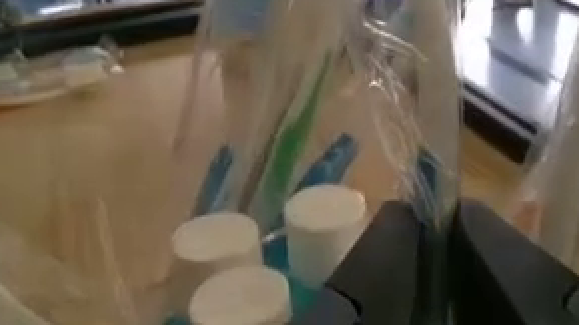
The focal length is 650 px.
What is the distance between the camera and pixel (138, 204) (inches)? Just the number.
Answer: 14.9
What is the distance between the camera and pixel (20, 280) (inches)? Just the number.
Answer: 13.1
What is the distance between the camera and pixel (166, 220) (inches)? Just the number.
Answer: 14.2
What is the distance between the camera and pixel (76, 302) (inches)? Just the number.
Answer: 12.3
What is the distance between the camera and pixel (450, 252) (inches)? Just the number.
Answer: 3.6
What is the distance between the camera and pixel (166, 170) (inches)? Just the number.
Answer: 16.2
